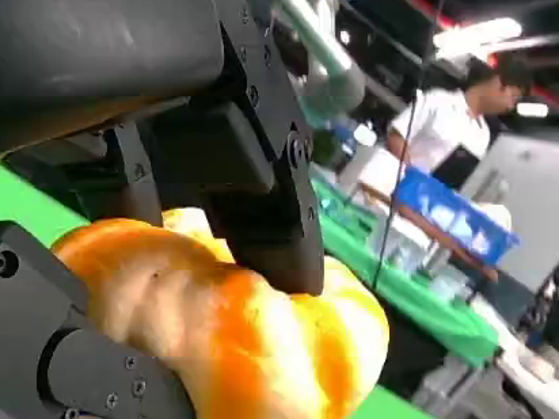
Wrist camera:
> Guess how far the bread located at x=227, y=335 is from the lens. [mm] Just the number.
124
> depth of the person located at x=457, y=117
[mm] Just the number.
2126
> How far does the point at x=2, y=69 lie from the point of view of this shot in mm? Just the number.
56
> In terms of distance from the camera, by what margin does the point at x=428, y=262 exceed the point at x=118, y=406 in mm? Just the number.
902
> How far back from the lens is the point at x=456, y=218 in mm? Just the number.
995
